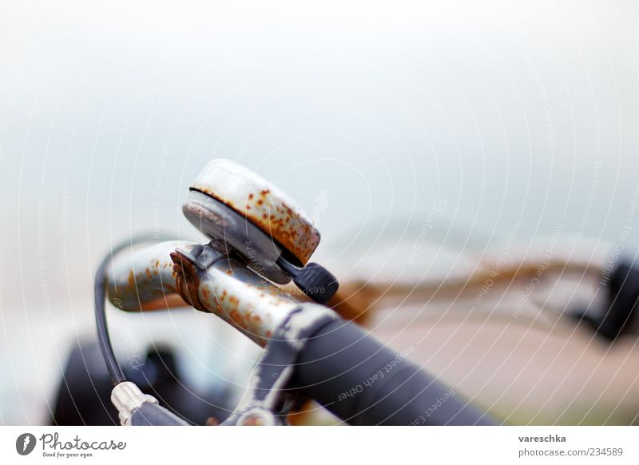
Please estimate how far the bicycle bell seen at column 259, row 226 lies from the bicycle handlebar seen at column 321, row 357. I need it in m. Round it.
0.06
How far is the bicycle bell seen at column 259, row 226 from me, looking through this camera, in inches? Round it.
15
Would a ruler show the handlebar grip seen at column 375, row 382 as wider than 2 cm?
Yes
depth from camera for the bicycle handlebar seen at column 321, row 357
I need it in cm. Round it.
37
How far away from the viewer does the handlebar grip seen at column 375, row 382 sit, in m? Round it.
0.35
